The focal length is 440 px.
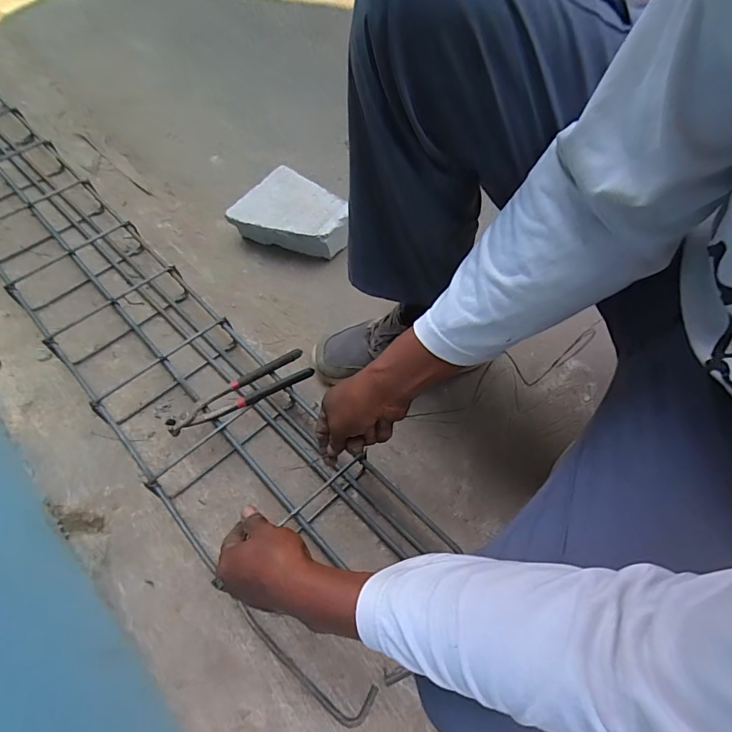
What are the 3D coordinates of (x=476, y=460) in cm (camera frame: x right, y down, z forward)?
(16.8, 14.4, 67.3)

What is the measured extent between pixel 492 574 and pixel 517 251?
250 mm

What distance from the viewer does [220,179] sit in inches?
38.91

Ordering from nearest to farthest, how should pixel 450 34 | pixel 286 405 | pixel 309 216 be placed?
pixel 450 34 → pixel 286 405 → pixel 309 216

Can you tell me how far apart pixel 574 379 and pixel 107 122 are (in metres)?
1.166

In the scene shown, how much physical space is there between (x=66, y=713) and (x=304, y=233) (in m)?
0.738

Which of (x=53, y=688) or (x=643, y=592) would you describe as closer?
(x=643, y=592)

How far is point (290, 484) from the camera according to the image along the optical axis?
25.90 inches

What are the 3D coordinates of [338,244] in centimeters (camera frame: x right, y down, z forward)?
(-5.1, -22.2, 81.3)

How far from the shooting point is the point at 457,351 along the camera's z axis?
0.412 metres

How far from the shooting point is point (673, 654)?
0.707 feet

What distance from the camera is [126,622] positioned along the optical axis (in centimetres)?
55.1

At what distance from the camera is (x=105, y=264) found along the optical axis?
85.1 centimetres

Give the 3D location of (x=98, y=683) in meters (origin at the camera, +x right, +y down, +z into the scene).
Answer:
(-0.319, 0.379, 0.511)

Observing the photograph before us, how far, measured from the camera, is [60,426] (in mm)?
686

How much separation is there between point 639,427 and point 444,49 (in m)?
0.340

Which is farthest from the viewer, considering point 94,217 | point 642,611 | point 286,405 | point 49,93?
point 49,93

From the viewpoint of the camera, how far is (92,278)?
31.36 inches

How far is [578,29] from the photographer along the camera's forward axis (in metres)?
0.328

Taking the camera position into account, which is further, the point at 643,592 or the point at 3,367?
the point at 3,367

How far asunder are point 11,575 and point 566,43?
2.643 feet

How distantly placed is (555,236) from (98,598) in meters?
0.674

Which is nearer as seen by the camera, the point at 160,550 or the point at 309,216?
the point at 160,550
